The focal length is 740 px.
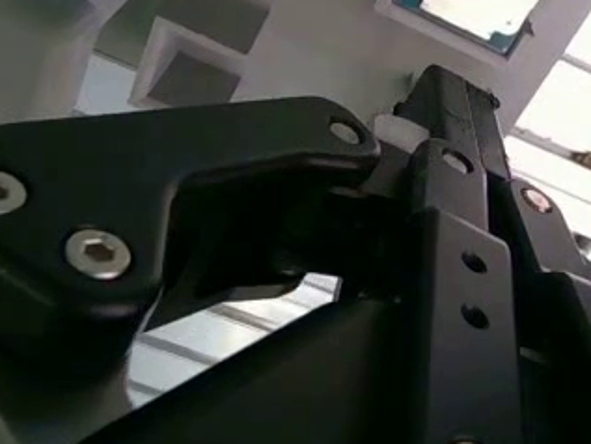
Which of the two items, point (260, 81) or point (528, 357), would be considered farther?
point (260, 81)

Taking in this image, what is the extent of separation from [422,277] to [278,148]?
0.028 metres

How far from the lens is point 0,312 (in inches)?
2.85

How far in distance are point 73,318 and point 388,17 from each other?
227mm

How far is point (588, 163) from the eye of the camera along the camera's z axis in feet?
1.006

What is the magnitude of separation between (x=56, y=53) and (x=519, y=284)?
0.097 meters

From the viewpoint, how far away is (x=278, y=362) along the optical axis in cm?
7.7

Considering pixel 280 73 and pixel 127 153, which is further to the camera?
pixel 280 73

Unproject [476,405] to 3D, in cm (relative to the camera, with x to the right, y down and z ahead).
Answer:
(1.7, 1.7, 7.1)

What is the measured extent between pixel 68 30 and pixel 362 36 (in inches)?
6.07

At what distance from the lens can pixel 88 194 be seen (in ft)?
0.266

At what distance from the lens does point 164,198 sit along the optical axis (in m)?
0.085

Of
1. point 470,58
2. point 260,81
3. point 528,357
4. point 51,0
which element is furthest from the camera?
point 260,81

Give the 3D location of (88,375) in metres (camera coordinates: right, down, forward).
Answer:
(-0.020, 0.015, 0.076)

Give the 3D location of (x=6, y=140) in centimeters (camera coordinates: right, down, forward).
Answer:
(-3.1, -0.9, 8.3)

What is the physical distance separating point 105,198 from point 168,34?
0.182 metres

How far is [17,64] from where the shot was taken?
14.8 centimetres

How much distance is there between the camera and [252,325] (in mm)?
394

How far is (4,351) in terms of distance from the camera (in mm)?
74

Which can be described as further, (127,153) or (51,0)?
(51,0)

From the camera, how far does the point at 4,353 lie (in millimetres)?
74

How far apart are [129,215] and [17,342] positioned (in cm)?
1.6

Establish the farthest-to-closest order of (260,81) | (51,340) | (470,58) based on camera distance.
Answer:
(260,81) > (470,58) > (51,340)
